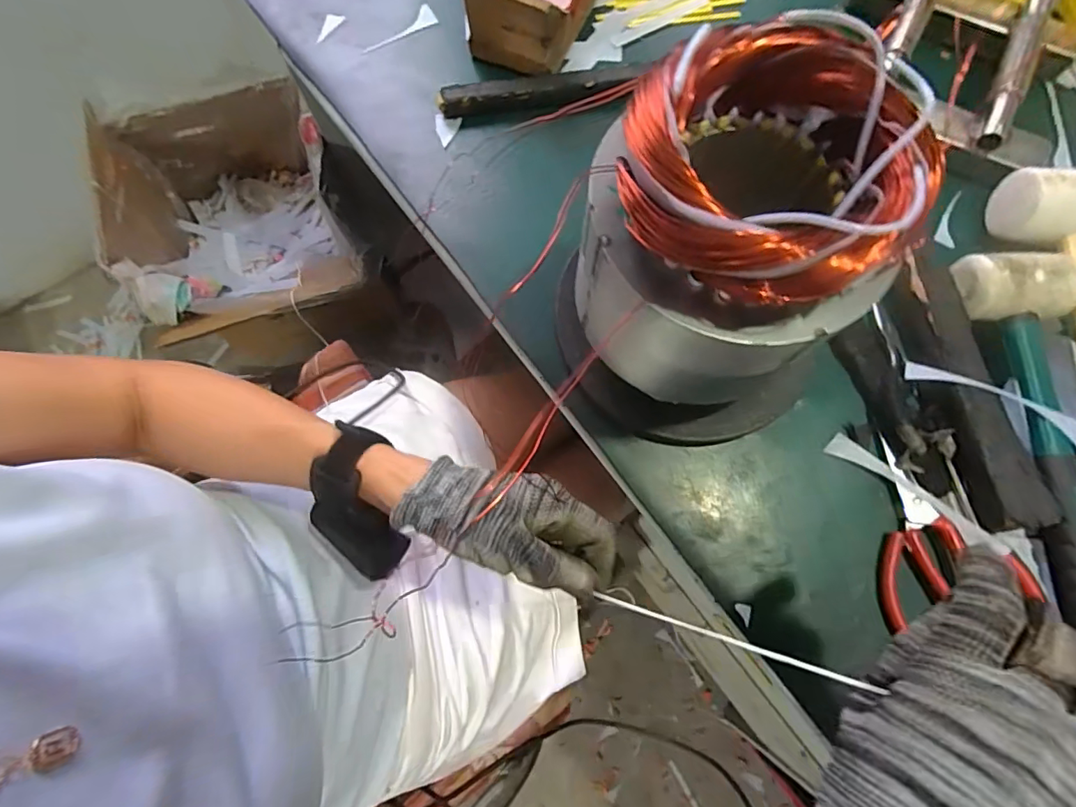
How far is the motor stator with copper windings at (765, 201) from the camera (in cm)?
30.2
